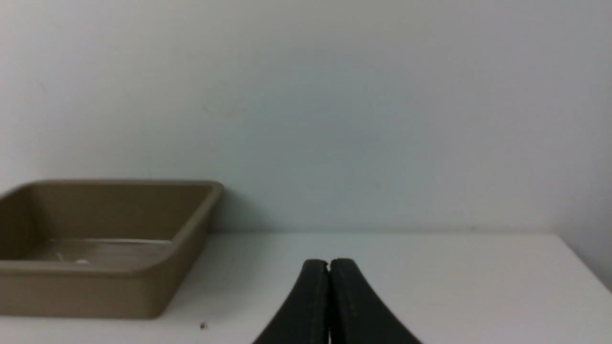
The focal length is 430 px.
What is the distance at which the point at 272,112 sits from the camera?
23.21 inches

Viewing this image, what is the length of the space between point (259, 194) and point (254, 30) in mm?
231

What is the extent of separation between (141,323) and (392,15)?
46.0 centimetres

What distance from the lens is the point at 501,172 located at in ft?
1.991

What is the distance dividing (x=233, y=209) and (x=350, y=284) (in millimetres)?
573

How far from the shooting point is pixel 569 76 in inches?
21.64

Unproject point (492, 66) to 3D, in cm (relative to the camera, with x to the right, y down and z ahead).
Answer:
(22.4, -14.4, 54.9)

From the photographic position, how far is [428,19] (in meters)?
0.530

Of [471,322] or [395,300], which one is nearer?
[471,322]

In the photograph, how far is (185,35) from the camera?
0.554 m

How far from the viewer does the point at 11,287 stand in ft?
1.502

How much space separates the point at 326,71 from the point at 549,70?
28.1 cm

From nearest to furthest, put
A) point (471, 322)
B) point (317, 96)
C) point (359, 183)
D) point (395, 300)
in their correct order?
point (471, 322) → point (395, 300) → point (317, 96) → point (359, 183)

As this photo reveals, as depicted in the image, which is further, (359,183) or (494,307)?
(359,183)

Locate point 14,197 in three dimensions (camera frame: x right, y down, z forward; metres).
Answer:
(-0.416, 0.025, 0.601)

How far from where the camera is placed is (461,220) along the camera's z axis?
64.2 centimetres

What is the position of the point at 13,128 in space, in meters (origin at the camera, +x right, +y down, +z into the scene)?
(-0.431, -0.074, 0.621)

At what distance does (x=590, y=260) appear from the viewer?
2.153 ft

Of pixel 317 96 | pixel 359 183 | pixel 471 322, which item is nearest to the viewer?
pixel 471 322

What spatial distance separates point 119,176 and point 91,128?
7.8cm

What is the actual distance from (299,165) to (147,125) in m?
0.220

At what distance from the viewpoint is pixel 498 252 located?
593 mm
